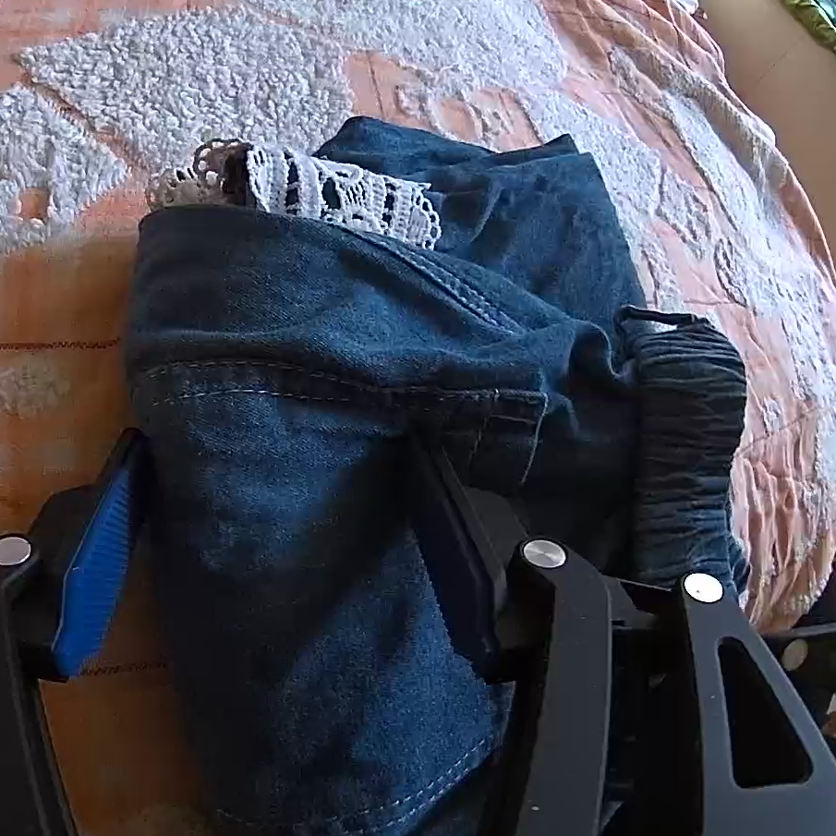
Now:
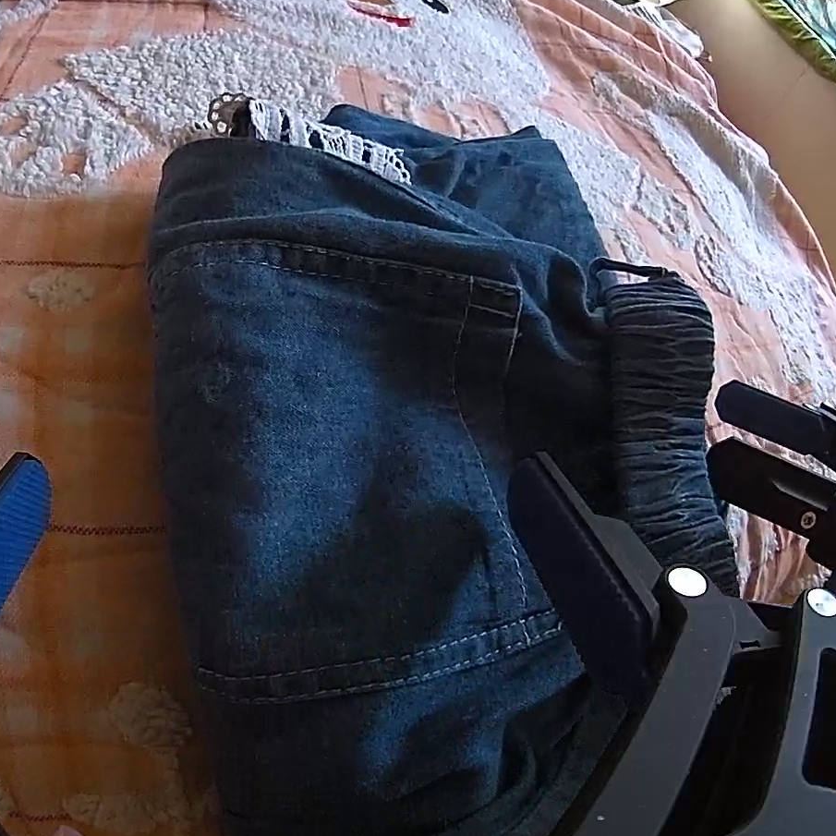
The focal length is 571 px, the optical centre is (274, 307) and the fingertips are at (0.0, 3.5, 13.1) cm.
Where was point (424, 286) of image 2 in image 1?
[444, 408]
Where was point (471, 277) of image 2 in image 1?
[495, 391]
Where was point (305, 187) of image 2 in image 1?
[314, 276]
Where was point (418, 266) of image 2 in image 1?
[439, 389]
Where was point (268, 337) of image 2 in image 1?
[274, 488]
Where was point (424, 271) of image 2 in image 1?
[446, 394]
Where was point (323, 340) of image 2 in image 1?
[334, 479]
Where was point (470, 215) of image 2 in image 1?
[499, 290]
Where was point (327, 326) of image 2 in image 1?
[337, 460]
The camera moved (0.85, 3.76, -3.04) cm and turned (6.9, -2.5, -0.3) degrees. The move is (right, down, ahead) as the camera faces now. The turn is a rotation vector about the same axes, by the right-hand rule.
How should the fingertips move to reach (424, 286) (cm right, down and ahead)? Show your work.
Match in image 1: (444, 408)
Lens distortion: small
With the camera's turn undone = (444, 408) rotated by (-6.9, 2.5, 0.3) degrees = (476, 484)
Disparity in y = 484 − 286 = 198 px
Pixels from centre = 484 − 307 = 177 px
Depth = (focal length × move down − pixels from centre × move ahead) / disparity = (571 × 3.76 − 177 × (-3.04)) / 198 = (2146.96 − (-538.08)) / 198 = 2685.04 / 198 = 13.6 cm
Right of the camera = (x − centre x) × depth / focal length = (424 − 274) × 13.6 / 571 = 3.6 cm
Down from the camera = (y − centre y) × depth / focal length = (286 − 307) × 13.6 / 571 = -0.5 cm
From the fingertips = (right, down, depth) − fingertips = (3.6, -0.5, 13.6) − (0.0, 3.5, 13.1) = (3.6, -4.0, 0.5) cm
Between the fingers? no
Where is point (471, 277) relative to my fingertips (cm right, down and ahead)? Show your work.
Match in image 1: (495, 391)
Lens distortion: small
With the camera's turn undone = (495, 391) rotated by (-6.9, 2.5, 0.3) degrees = (530, 466)
Disparity in y = 466 − 277 = 189 px
Pixels from centre = 466 − 307 = 159 px
Depth = (focal length × move down − pixels from centre × move ahead) / disparity = (571 × 3.76 − 159 × (-3.04)) / 189 = (2146.96 − (-483.36)) / 189 = 2630.32 / 189 = 13.9 cm
Right of the camera ≈ 5.0 cm
Down from the camera ≈ -0.7 cm
From the fingertips = (right, down, depth) − fingertips = (5.0, -0.7, 13.9) − (0.0, 3.5, 13.1) = (5.0, -4.2, 0.8) cm
Between the fingers? no
